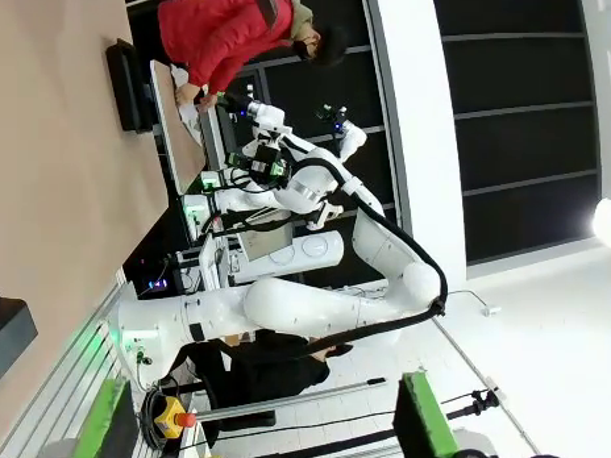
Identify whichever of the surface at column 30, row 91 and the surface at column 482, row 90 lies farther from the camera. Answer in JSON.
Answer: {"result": "surface at column 482, row 90"}
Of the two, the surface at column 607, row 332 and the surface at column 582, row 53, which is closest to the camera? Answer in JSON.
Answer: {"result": "surface at column 607, row 332"}
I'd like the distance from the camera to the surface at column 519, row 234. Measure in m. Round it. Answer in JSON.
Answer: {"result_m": 5.4}
